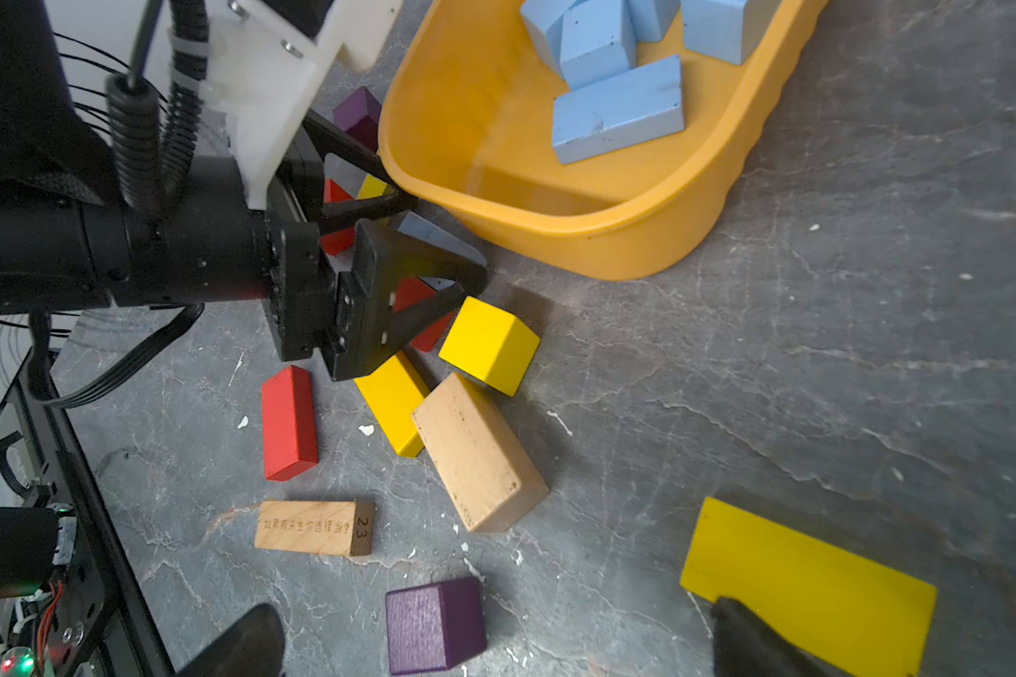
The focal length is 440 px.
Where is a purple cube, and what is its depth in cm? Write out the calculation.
Pixel: (436, 634)
Edges: (387, 631), (482, 620)
Span in the image = sqrt((482 - 387)^2 + (631 - 620)^2) = 96 px
Actual span ≈ 3.9 cm
Distance = focal length * actual span / span in the image = 440 * 3.9 / 96 = 17.9 cm
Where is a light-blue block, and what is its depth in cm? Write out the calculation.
Pixel: (625, 110)
Edges: (553, 130), (681, 92)
Span in the image = sqrt((681 - 553)^2 + (130 - 92)^2) = 134 px
Actual span ≈ 6.0 cm
Distance = focal length * actual span / span in the image = 440 * 6.0 / 134 = 19.7 cm
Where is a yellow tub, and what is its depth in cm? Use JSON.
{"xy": [616, 214], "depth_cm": 13.8}
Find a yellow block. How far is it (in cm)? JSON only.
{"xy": [849, 610], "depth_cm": 12.8}
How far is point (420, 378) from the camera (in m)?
0.235
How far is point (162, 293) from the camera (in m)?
0.172
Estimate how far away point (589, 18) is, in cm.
21.3
